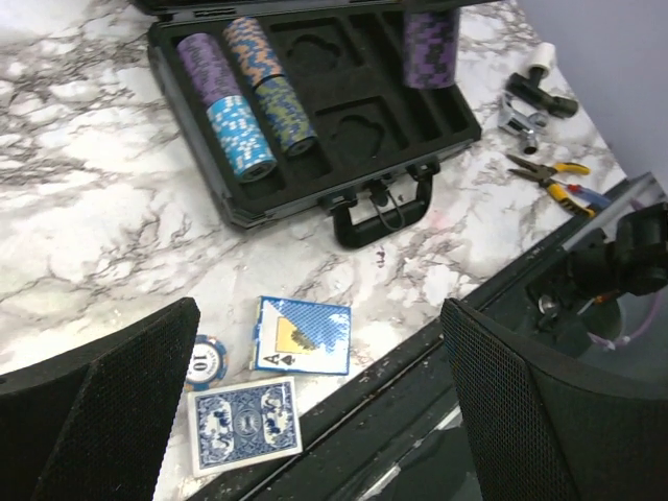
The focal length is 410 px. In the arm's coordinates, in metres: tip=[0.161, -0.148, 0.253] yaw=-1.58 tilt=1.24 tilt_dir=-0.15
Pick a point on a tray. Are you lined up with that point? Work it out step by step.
Tray: pixel (381, 129)
Spot straight below the gripper: (226, 361)
Gap right in the picture: about 0.142 m
Gap up in the picture: about 0.253 m
Picture right, in the arm's axes = (cos(yaw), sin(yaw)) = (cos(-1.58), sin(-1.58)) = (-0.009, -1.000)
Picture up, in the arm's axes = (-sin(yaw), cos(yaw)) = (1.000, -0.009)
Move = gap right * picture right + gap up * picture up = 0.142 * (-0.009, -1.000) + 0.253 * (1.000, -0.009) = (0.252, -0.144) m
Goal = tip + move = (0.161, -0.148) + (0.252, -0.144) = (0.413, -0.292) m
Length of the move = sqrt(0.252^2 + (-0.144)^2) = 0.290 m
Lined up (within 0.02 m)? 0.290 >= 0.02, so no
